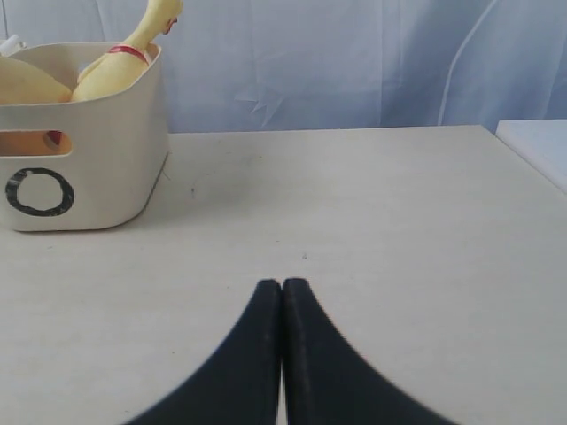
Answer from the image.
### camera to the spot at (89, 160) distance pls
41.3 cm

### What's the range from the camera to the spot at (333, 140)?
66.1 cm

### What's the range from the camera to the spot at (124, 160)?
43.8 cm

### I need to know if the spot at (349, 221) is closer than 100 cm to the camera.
yes

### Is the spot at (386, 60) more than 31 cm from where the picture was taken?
yes

